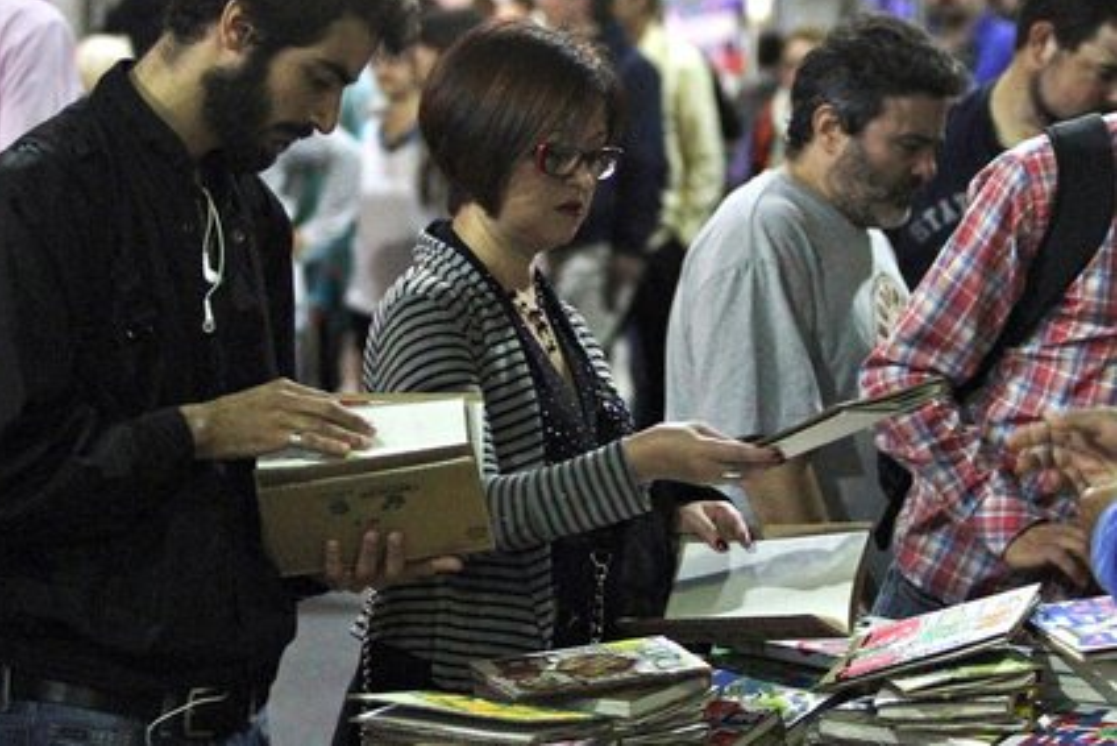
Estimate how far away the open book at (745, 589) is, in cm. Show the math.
Edge pixels: (625, 621), (852, 604)
Actual size ≈ 32.7 cm
Apparent size = √((852 − 625)² + (621 − 604)²) = 228 px
Focal length ≈ 4090 px
Distance from the camera = focal length × actual size / apparent size = 4090 × 32.7 / 228 = 586.6 cm
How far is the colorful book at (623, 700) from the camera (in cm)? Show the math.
Edge pixels: (554, 705), (709, 678)
Actual size ≈ 20.1 cm
Apparent size = √((709 − 554)² + (705 − 678)²) = 157 px
Distance from the camera = focal length × actual size / apparent size = 4090 × 20.1 / 157 = 523.6 cm
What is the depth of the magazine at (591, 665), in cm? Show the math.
Edge pixels: (475, 687), (697, 654)
Actual size ≈ 29.2 cm
Apparent size = √((697 − 475)² + (687 − 654)²) = 224 px
Distance from the camera = focal length × actual size / apparent size = 4090 × 29.2 / 224 = 533.2 cm
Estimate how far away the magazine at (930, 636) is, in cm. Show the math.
Edge pixels: (838, 663), (1033, 610)
Actual size ≈ 26.9 cm
Apparent size = √((1033 − 838)² + (663 − 610)²) = 202 px
Distance from the camera = focal length × actual size / apparent size = 4090 × 26.9 / 202 = 544.7 cm
